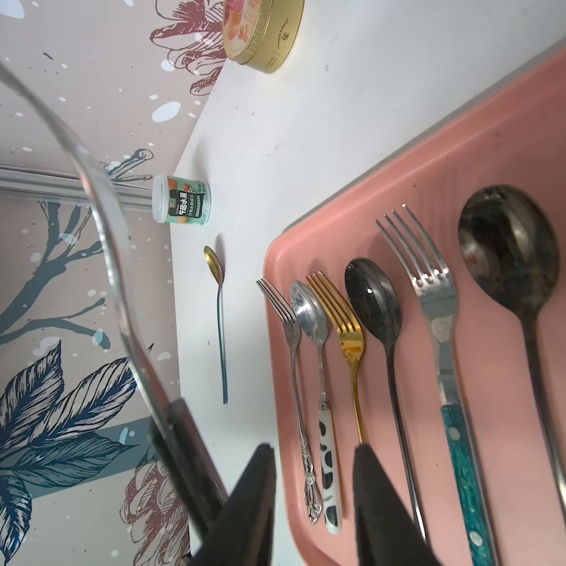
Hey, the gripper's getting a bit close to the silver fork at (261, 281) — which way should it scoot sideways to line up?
Left

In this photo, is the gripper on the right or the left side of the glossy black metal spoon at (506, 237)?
Left

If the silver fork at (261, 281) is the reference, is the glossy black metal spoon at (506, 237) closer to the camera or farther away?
Closer

